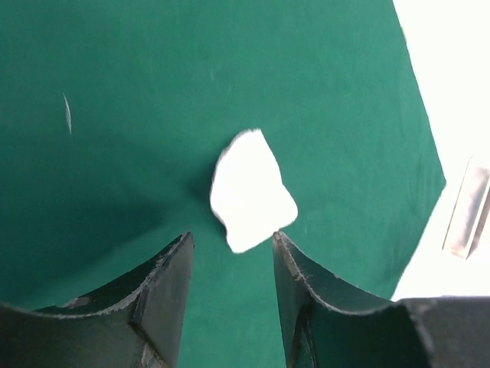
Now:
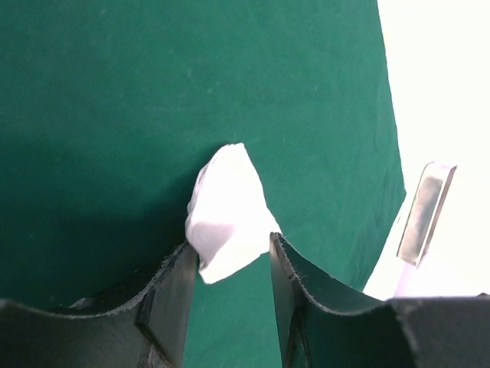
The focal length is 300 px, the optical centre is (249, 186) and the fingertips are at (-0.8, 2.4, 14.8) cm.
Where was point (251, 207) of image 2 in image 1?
[269, 188]
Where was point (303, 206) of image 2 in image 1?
[324, 190]
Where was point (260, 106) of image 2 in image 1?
[276, 98]
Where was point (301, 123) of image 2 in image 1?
[317, 111]
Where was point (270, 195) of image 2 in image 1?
[288, 178]
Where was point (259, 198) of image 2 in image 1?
[277, 180]
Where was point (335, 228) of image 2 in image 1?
[362, 213]
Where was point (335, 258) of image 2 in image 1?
[365, 244]
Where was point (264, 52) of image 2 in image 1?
[277, 52]
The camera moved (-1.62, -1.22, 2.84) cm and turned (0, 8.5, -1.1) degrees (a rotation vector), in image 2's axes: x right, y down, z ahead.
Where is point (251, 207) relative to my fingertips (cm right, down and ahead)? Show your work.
Same point in image 1: (269, 188)
Lens distortion: small
Without the rotation = (269, 188) rotated by (0, -8.5, 1.1) degrees = (224, 188)
Shift in x = 224 - 251 = -27 px
Pixels from centre = 224 - 249 = -25 px
Depth = (focal length * move right - pixels from centre * move ahead) / shift = (300 * (-1.62) - (-25) * 2.84) / (-27) = (-486 - (-71)) / (-27) = -415 / (-27) = 15.4 cm
Right of the camera = (x - centre x) * depth / focal length = (251 - 249) * 15.4 / 300 = 0.1 cm
Down from the camera = (y - centre y) * depth / focal length = (207 - 186) * 15.4 / 300 = 1.1 cm
Offset = (right, down, depth) - fingertips = (0.1, 1.1, 15.4) - (-0.8, 2.4, 14.8) = (0.9, -1.3, 0.6) cm
Between the fingers? maybe
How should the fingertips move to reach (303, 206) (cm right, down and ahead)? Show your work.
Same point in image 1: (324, 190)
Lens distortion: small
Without the rotation = (324, 190) rotated by (0, -8.5, 1.1) degrees = (278, 191)
Shift in x = 278 - 303 = -25 px
Pixels from centre = 278 - 249 = 29 px
Depth = (focal length * move right - pixels from centre * move ahead) / shift = (300 * (-1.62) - 29 * 2.84) / (-25) = (-486 - 82.36) / (-25) = -568.36 / (-25) = 22.7 cm
Right of the camera = (x - centre x) * depth / focal length = (303 - 249) * 22.7 / 300 = 4.1 cm
Down from the camera = (y - centre y) * depth / focal length = (206 - 186) * 22.7 / 300 = 1.5 cm
Offset = (right, down, depth) - fingertips = (4.1, 1.5, 22.7) - (-0.8, 2.4, 14.8) = (4.9, -0.9, 7.9) cm
Between the fingers? no
